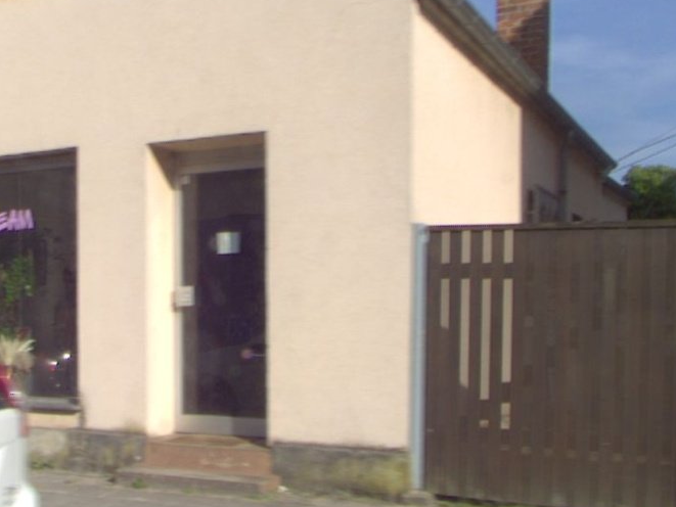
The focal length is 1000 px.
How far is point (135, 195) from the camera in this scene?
7.59m

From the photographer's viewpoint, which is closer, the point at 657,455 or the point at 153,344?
the point at 657,455

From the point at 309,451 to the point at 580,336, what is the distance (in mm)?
1879

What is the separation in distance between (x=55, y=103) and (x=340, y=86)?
2406mm

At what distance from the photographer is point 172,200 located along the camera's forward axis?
7.93 meters

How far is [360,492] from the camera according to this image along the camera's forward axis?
6.84m

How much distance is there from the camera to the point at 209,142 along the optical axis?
7.49 m

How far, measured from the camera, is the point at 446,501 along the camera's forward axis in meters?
6.80

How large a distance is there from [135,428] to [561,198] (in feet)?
21.4

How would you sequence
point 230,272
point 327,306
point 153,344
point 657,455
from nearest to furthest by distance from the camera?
point 657,455, point 327,306, point 153,344, point 230,272

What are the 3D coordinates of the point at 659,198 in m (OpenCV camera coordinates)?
(8.82, -1.43, 31.15)

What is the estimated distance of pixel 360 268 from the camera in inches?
274

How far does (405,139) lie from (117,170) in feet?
7.34

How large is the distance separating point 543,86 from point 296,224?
12.8ft

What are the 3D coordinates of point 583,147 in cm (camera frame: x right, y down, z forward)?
(297, -125, 1361)

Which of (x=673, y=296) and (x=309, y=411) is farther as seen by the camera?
(x=309, y=411)

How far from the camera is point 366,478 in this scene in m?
6.83

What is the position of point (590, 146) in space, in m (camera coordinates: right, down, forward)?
(3.00, -1.24, 13.35)

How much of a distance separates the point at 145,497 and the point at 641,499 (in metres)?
3.15

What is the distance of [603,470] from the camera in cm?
639

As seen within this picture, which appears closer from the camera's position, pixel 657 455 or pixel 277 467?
pixel 657 455

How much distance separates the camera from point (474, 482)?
6658mm

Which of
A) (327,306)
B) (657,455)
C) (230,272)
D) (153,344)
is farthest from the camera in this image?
(230,272)
